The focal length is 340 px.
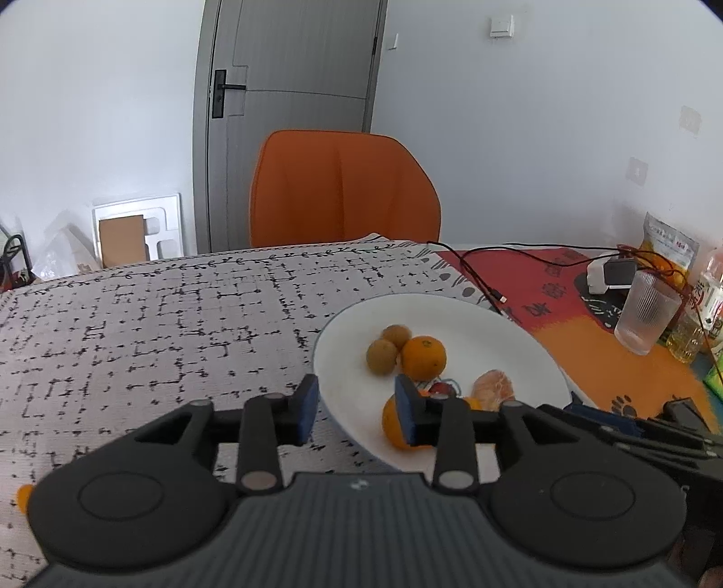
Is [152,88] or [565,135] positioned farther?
[152,88]

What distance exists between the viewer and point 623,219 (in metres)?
0.58

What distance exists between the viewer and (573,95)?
0.61 metres

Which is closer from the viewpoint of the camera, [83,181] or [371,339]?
[371,339]

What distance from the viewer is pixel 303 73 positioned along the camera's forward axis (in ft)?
4.25

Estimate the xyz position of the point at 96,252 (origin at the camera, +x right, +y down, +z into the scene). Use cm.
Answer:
(-124.8, -23.8, 122.9)

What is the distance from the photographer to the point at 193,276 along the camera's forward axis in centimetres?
37.4

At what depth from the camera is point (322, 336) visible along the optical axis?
25.2cm

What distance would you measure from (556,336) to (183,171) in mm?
1558

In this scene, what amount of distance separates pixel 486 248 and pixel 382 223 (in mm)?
282

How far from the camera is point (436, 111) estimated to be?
1.12 metres

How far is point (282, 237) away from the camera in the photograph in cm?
62.9

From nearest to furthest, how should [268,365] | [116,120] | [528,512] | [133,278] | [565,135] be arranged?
[528,512] → [268,365] → [133,278] → [565,135] → [116,120]

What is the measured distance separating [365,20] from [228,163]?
3.288ft

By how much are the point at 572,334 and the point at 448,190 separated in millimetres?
905

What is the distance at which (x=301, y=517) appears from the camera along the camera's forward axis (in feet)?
0.16

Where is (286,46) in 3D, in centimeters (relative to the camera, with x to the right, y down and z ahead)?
(-33.2, -117.2, 118.8)

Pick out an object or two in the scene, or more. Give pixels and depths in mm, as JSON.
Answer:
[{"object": "white plate", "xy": [520, 334], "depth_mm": 287}, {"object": "table", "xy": [136, 325], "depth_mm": 278}]
